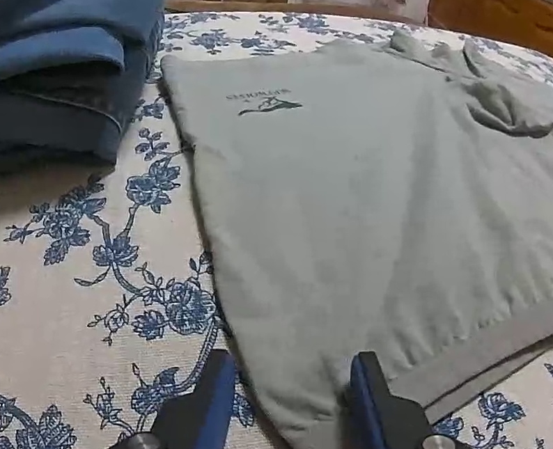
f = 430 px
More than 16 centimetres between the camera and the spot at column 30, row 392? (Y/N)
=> N.
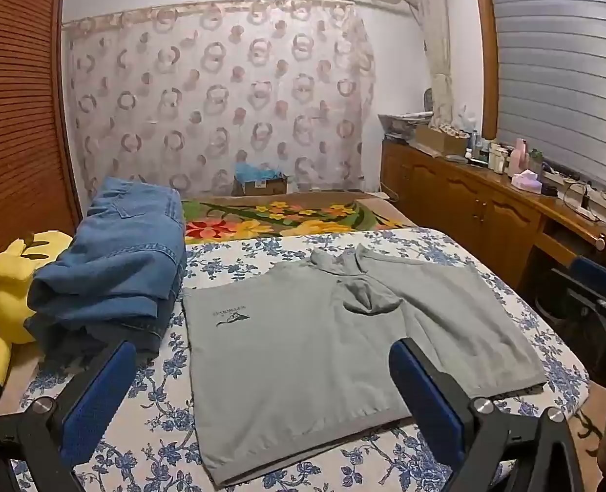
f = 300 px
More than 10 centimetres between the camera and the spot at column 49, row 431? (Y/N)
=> N.
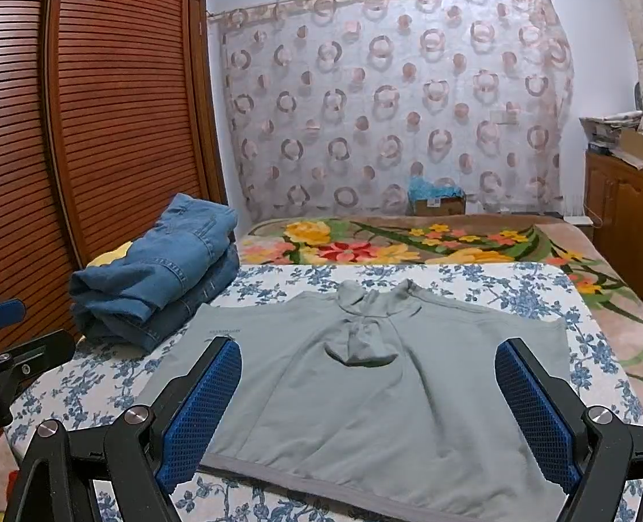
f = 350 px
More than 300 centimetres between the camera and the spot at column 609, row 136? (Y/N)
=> N.
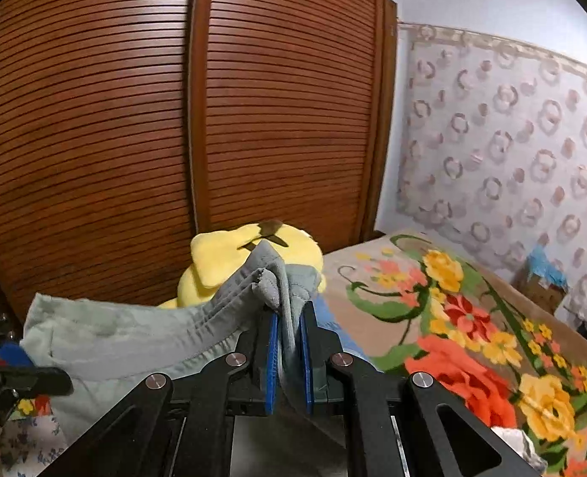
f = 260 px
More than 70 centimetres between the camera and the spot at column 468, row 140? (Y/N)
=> Y.
